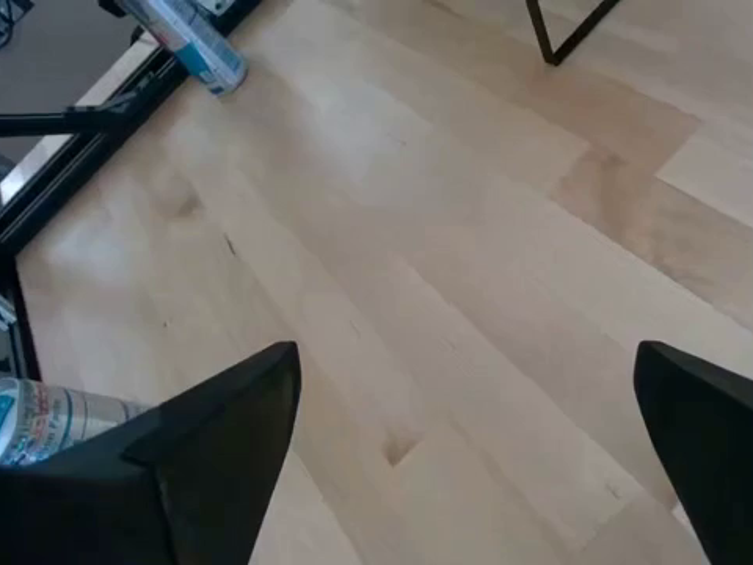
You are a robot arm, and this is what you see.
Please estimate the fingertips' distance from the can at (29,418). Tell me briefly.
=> 0.265 meters.
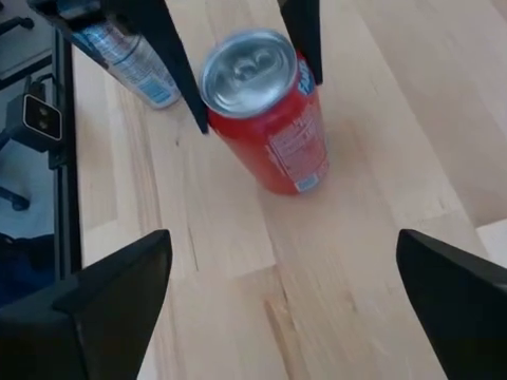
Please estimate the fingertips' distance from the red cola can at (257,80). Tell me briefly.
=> 0.102 meters.
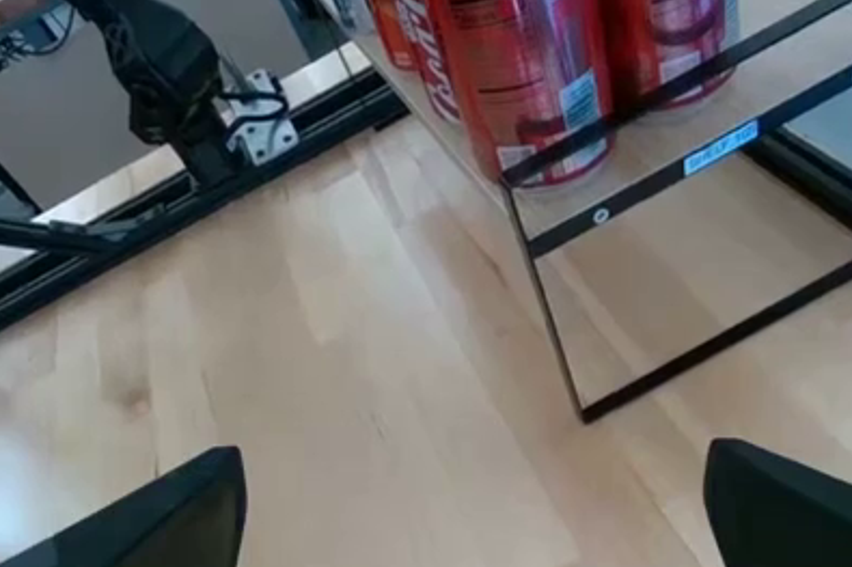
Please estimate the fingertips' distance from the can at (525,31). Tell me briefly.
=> 0.208 meters.
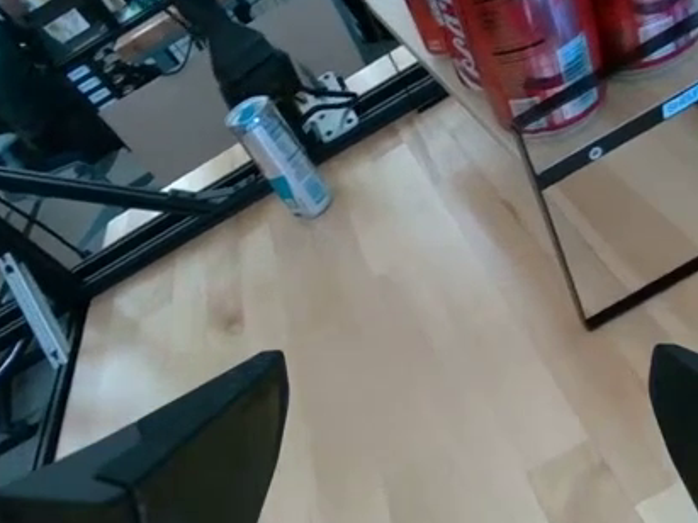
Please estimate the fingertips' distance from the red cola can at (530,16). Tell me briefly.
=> 0.212 meters.
